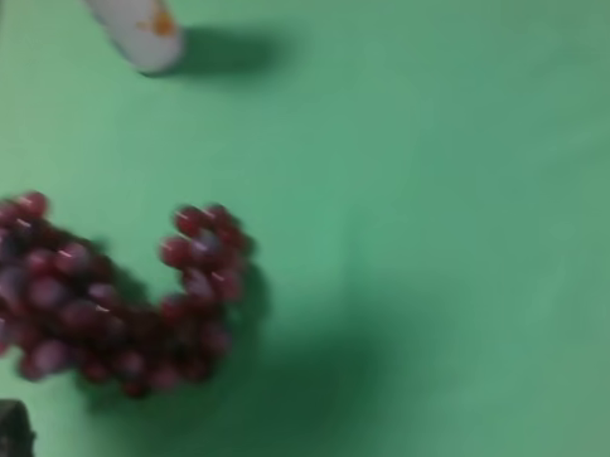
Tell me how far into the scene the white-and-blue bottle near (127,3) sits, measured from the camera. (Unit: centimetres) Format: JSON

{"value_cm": 51.0}

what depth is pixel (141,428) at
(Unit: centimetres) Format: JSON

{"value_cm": 40.5}

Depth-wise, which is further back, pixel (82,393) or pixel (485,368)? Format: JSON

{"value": "pixel (82,393)"}

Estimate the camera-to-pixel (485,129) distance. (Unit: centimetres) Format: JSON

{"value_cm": 43.9}

